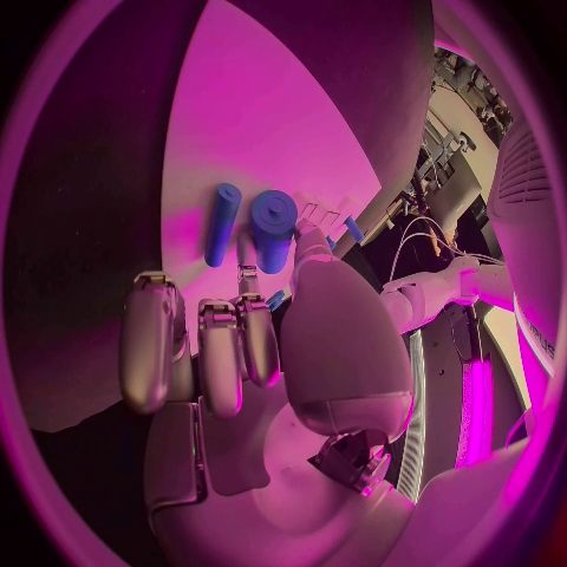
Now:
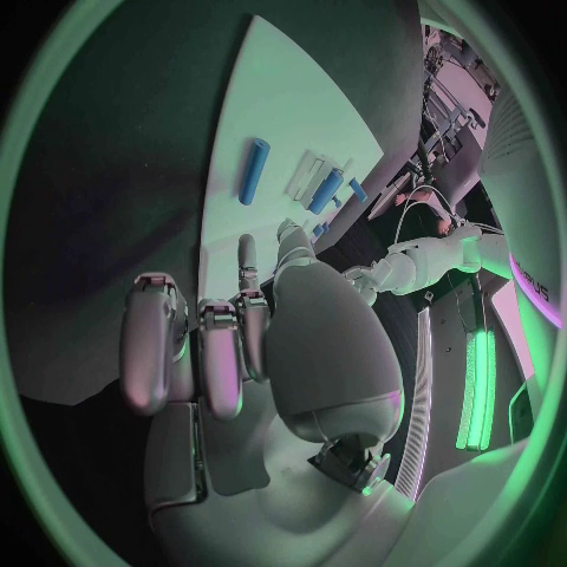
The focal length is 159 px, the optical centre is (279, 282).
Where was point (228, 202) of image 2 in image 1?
[191, 265]
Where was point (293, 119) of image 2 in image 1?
[276, 154]
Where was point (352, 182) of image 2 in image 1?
[347, 220]
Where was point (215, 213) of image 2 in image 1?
[178, 275]
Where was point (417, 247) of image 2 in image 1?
[414, 285]
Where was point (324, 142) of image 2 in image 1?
[317, 180]
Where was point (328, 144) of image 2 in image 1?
[323, 183]
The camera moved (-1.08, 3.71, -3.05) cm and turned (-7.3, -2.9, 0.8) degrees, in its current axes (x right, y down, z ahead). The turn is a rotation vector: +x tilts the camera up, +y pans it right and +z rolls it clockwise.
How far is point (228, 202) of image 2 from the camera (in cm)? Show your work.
Same point in image 1: (191, 265)
Lens distortion: too large to triangulate
Depth by eye ≈ 14.4 cm
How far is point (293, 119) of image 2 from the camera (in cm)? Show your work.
Same point in image 1: (276, 154)
Lens distortion: too large to triangulate
Depth by eye ≈ 11.0 cm
